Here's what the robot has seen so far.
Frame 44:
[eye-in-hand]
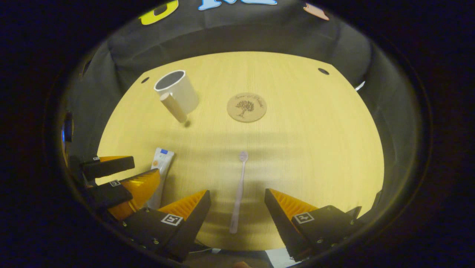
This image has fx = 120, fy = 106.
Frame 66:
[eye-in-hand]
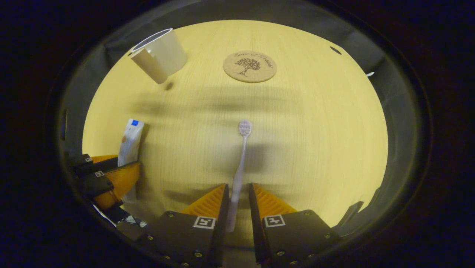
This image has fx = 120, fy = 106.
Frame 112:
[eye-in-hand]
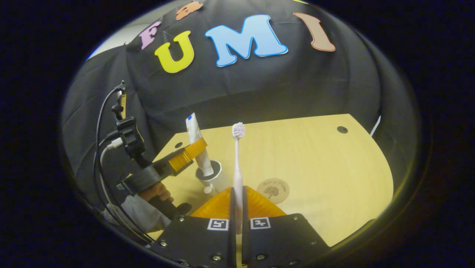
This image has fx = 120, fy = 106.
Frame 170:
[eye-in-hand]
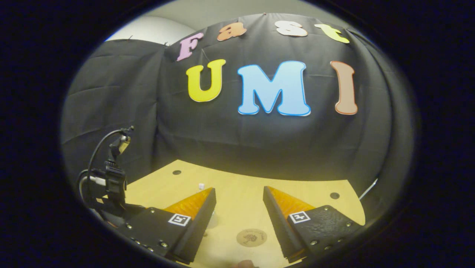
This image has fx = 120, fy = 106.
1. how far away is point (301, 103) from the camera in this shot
Roughly 447 millimeters.
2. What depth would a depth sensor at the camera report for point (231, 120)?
Roughly 620 millimeters.
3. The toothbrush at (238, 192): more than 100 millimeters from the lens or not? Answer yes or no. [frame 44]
Yes.
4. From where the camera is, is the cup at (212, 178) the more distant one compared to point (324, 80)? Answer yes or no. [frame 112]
No.
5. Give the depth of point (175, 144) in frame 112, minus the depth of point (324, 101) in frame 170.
240 millimeters.
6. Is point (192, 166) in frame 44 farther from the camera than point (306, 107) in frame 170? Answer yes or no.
No.
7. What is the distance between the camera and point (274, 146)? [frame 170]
Roughly 551 millimeters.
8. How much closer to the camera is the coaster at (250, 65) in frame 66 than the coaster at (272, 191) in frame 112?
117 millimeters.
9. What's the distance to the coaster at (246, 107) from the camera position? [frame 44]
Roughly 265 millimeters.
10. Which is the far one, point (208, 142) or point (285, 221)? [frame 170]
Point (208, 142).
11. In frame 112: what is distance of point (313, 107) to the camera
Roughly 498 millimeters.
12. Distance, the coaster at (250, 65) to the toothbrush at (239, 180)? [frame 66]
Roughly 198 millimeters.
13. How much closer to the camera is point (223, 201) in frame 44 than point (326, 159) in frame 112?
128 millimeters.
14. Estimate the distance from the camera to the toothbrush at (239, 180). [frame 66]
Roughly 136 millimeters.
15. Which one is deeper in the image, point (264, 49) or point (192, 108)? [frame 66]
Point (264, 49).
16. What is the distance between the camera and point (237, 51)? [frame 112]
Roughly 415 millimeters.
